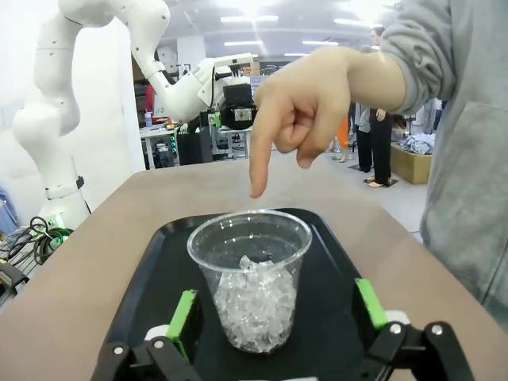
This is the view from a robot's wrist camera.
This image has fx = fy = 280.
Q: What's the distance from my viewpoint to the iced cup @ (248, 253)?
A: Maybe 24.4 cm.
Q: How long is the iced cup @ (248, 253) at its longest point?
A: around 11.3 cm
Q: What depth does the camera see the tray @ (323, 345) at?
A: Roughly 22.8 cm.
